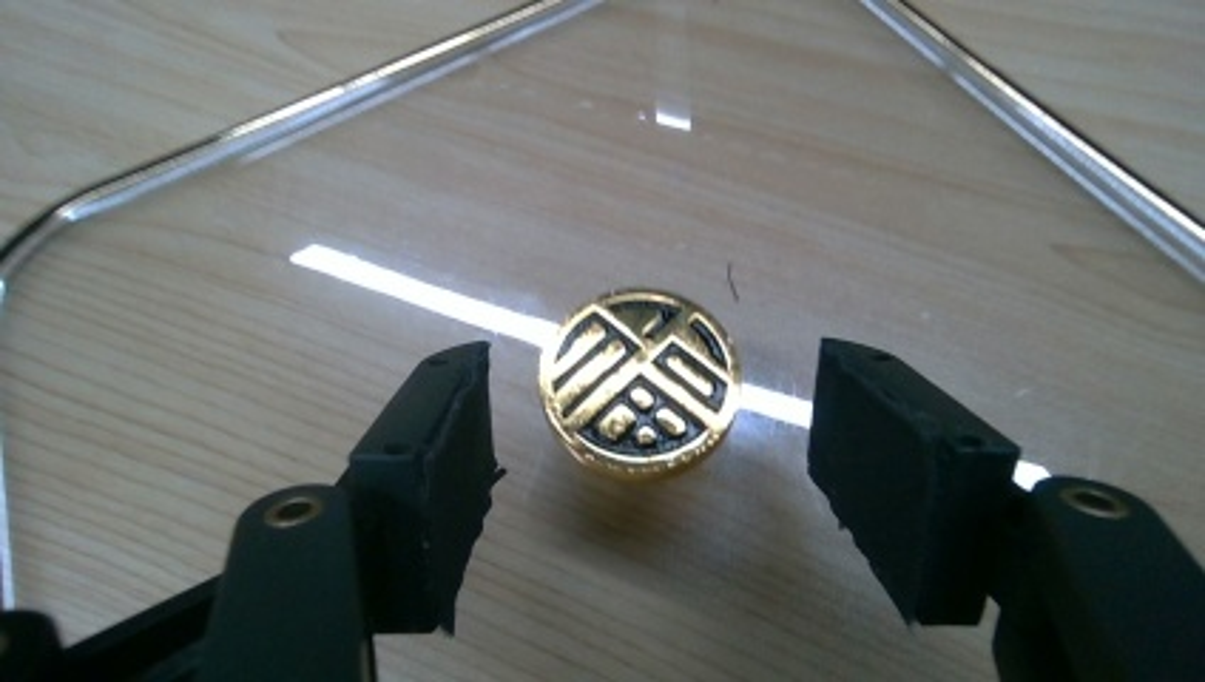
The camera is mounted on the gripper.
The round gold knob at x=638, y=362 is at a depth of 11.2 cm.
For the round gold knob at x=638, y=362, the width is 3.5 cm.
